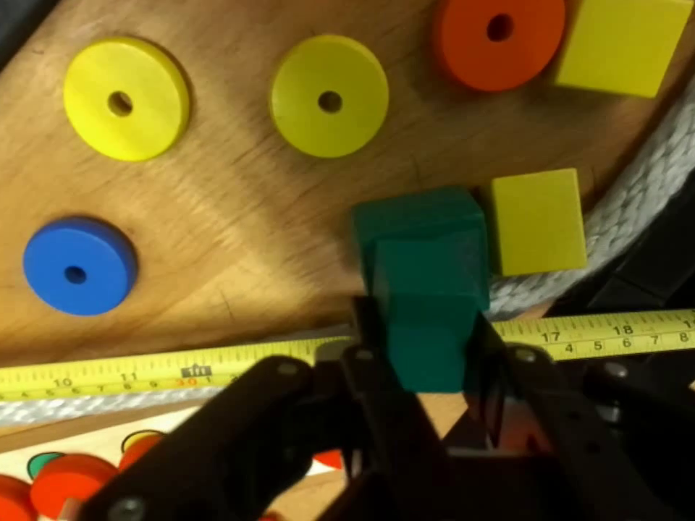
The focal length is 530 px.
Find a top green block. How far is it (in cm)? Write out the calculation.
Position in the image: (428, 358)
Opposite edges: (430, 240), (430, 391)
Span in the image = 391 - 240 = 151 px
Real span ≈ 4.4 cm
Distance = focal length · real span / span in the image = 530 · 4.4 / 151 = 15.4 cm
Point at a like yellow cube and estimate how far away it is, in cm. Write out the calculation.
Position in the image: (624, 47)
Opposite edges: (569, 34), (675, 50)
Span in the image = √((675 - 569)² + (50 - 34)²) = 107 px
Real span ≈ 3.3 cm
Distance = focal length · real span / span in the image = 530 · 3.3 / 107 = 16.3 cm
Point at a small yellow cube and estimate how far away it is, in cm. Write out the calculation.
Position in the image: (539, 224)
Opposite edges: (529, 174), (543, 273)
Span in the image = √((543 - 529)² + (273 - 174)²) = 100 px
Real span ≈ 3.2 cm
Distance = focal length · real span / span in the image = 530 · 3.2 / 100 = 17.0 cm
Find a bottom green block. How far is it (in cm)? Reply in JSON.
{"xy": [418, 205], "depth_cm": 17.7}
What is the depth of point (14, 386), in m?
0.197
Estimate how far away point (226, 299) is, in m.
0.208
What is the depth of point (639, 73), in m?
0.160
